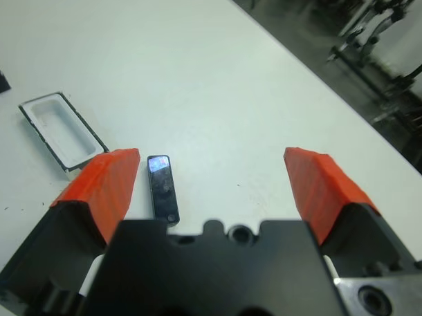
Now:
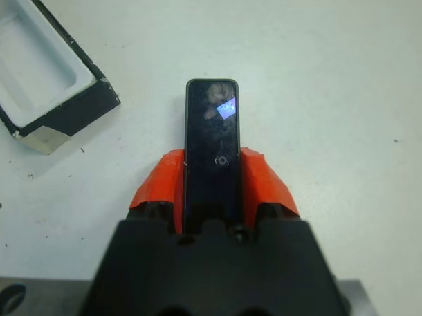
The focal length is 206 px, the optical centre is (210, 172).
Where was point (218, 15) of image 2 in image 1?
[161, 125]
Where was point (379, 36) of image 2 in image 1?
[234, 141]
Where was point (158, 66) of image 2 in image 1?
[130, 146]
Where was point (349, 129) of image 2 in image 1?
[215, 180]
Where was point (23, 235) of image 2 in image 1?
hidden
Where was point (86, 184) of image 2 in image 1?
hidden
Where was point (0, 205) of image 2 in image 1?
[43, 203]
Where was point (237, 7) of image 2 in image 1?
[170, 123]
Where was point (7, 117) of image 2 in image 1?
[61, 162]
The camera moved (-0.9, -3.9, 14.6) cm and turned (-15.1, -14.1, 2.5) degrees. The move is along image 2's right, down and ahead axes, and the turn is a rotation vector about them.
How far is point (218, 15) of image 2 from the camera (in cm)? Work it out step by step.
Same point in image 1: (161, 125)
Lens distortion: small
With the camera's turn undone = (161, 125) rotated by (15.1, 14.1, -2.5) degrees = (207, 66)
Parallax in y = 66 − 15 = 51 px
Pixels from centre = 66 − 172 = -106 px
Depth = (focal length × move down − pixels from centre × move ahead) / parallax = (206 × (-3.9) − (-106) × 14.6) / 51 = (-803.4 − (-1547.6)) / 51 = 744.2 / 51 = 14.6 cm
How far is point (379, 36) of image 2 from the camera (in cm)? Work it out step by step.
Same point in image 1: (234, 141)
Lens distortion: too large to triangulate
Estimated depth ≈ 14.3 cm
